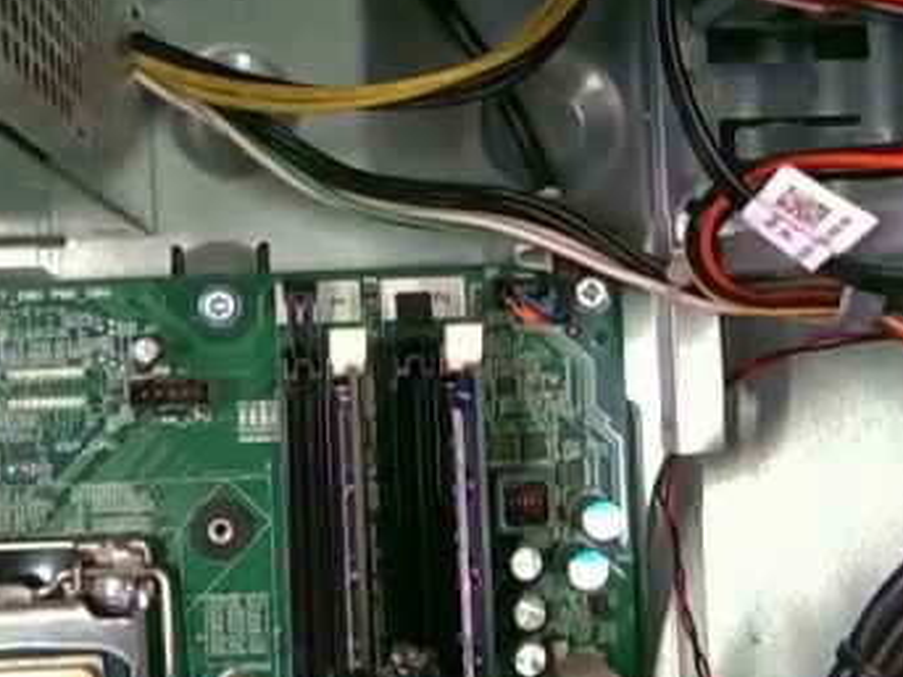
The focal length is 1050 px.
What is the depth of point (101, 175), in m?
0.158
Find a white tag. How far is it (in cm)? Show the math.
Location: (801, 217)
Edges: (764, 185), (848, 249)
Apparent size = sqrt((848 - 764)^2 + (249 - 185)^2) = 106 px
Actual size: about 1.3 cm
Distance from the camera = focal length * actual size / apparent size = 1050 * 1.3 / 106 = 12.9 cm
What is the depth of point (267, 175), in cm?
21.5
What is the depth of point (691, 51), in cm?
21.3
